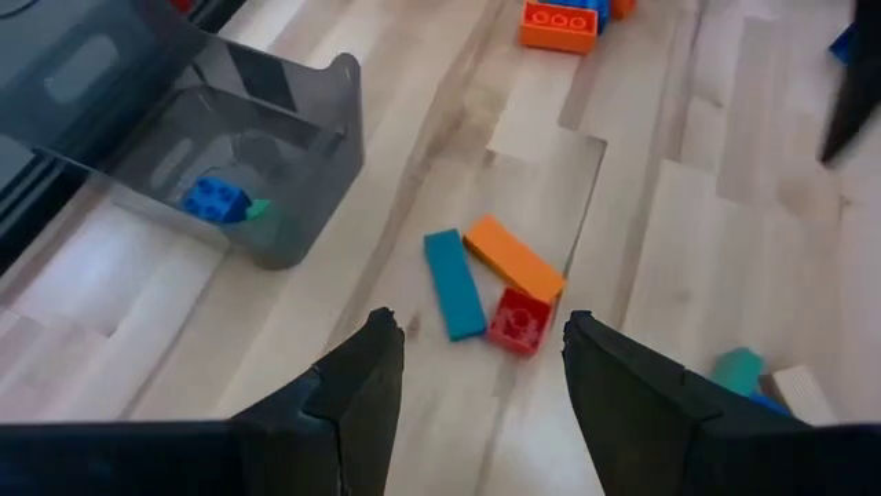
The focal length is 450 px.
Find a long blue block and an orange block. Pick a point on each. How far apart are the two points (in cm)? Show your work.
Long blue block: pixel (445, 250), depth ≈ 30.0 cm
Orange block: pixel (490, 241), depth ≈ 30.2 cm
Difference across the image ≈ 3.1 cm
Depth difference = 30.2 - 30.0 = 0.2 cm
Straight-line distance = √(difference across the image² + depth difference²) = √(3.1² + 0.2²) = 3.1 cm
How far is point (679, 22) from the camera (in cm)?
41.5
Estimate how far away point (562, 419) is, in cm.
26.7
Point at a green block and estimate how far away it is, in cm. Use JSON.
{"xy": [738, 364], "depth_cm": 26.2}
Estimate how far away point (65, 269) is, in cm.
30.6
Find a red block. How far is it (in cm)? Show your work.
Position in the image: (521, 317)
Edges: (509, 348), (530, 296)
Span in the image = √((530 - 509)² + (348 - 296)²) = 56 px
Physical span ≈ 3.5 cm
Distance = focal length · physical span / span in the image = 450 · 3.5 / 56 = 28.1 cm
